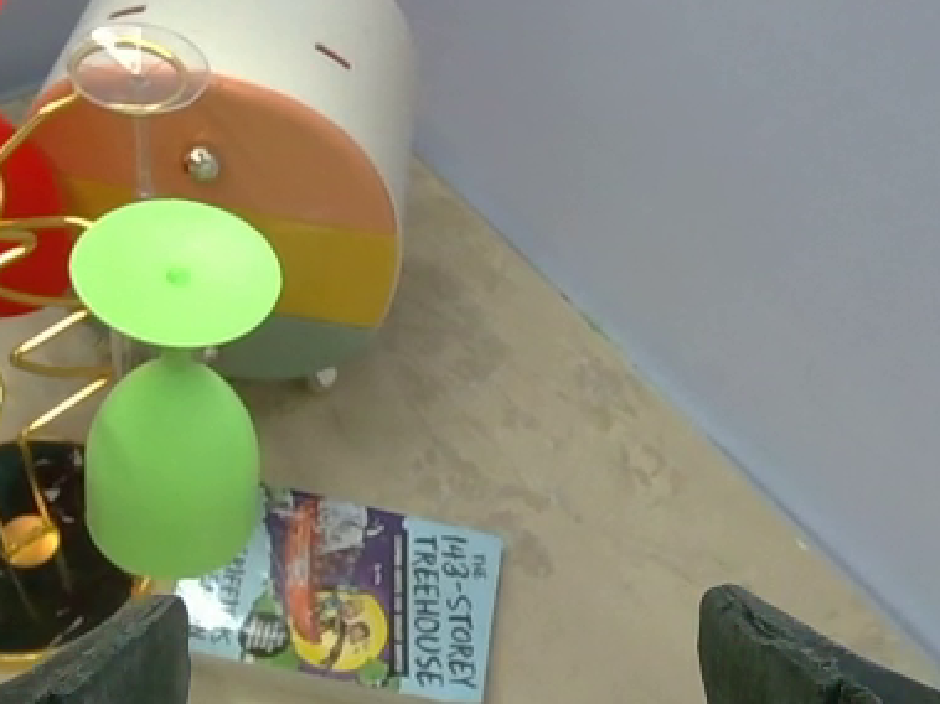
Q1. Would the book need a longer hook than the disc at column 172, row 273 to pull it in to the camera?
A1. Yes

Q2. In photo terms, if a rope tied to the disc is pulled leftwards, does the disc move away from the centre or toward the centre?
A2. Away from the centre

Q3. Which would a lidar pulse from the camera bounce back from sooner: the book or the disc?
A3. The disc

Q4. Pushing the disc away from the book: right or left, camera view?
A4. Left

